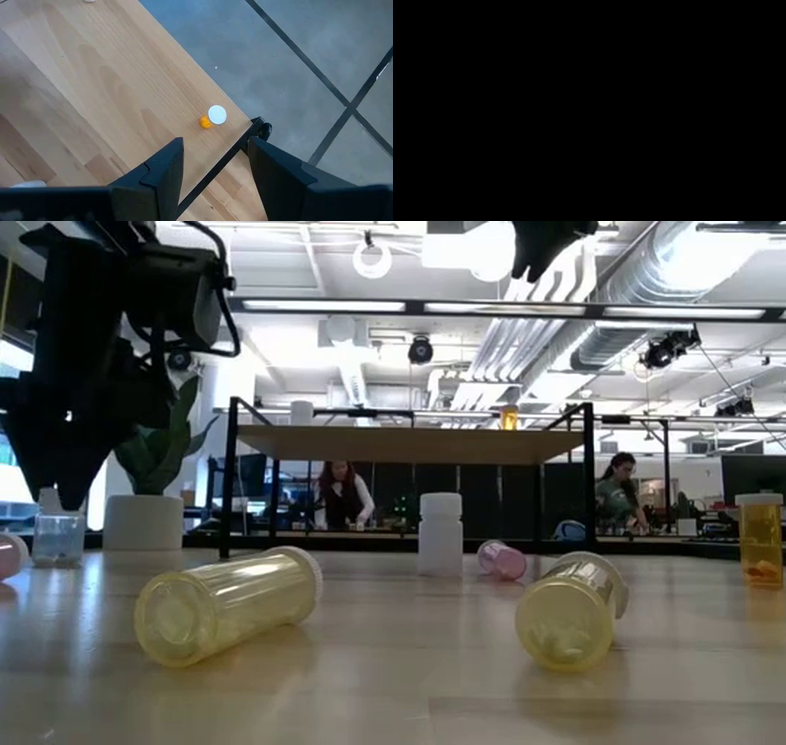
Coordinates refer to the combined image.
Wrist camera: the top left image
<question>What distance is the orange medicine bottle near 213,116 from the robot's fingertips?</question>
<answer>It measures 16.1 cm.</answer>
